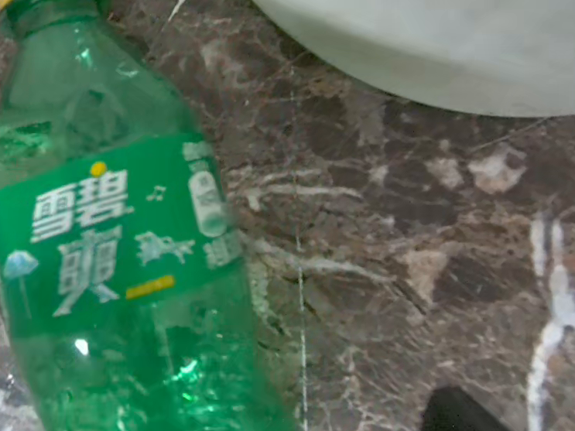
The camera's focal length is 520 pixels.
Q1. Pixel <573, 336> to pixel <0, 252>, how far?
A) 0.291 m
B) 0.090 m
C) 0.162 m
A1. C

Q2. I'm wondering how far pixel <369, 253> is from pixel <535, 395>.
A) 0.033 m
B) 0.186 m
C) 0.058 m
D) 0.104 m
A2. C

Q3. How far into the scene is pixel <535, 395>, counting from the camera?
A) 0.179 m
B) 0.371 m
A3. A

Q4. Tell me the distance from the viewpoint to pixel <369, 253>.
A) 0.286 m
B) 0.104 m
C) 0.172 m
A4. C

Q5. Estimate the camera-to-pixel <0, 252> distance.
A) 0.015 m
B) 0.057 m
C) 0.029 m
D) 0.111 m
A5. D

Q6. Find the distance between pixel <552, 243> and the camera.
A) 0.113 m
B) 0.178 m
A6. B

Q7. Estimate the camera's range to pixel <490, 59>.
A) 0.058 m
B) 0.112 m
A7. B

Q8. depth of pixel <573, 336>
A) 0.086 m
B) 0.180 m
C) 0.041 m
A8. B

